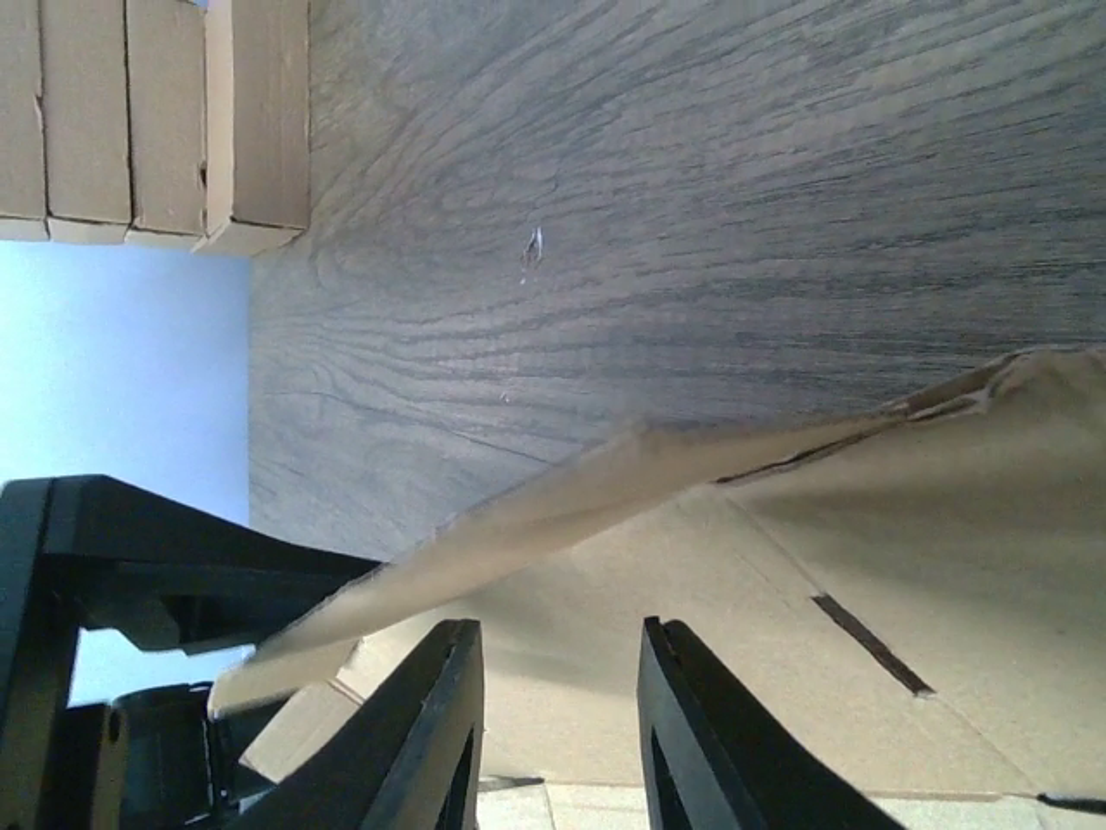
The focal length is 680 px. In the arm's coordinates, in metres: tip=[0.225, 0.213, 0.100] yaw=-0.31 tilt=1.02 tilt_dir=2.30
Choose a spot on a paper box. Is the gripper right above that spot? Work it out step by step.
Paper box: pixel (923, 531)
Going straight down, the gripper lands at: (875, 579)
Offset right in the picture ≈ 0.009 m
Offset up in the picture ≈ 0.011 m
Picture right, in the arm's axes = (cos(yaw), sin(yaw)) = (cos(-0.31), sin(-0.31)) = (0.952, -0.305)
Picture up, in the arm's axes = (-sin(yaw), cos(yaw)) = (0.305, 0.952)
Move = offset right * picture right + offset up * picture up = 0.009 * (0.952, -0.305) + 0.011 * (0.305, 0.952) = (0.012, 0.008) m
New position = tip + move = (0.225, 0.213) + (0.012, 0.008) = (0.237, 0.221) m
Distance to move = sqrt(0.012^2 + 0.008^2) = 0.014 m
Lined up (within 0.02 m)? 0.014 < 0.02, so yes
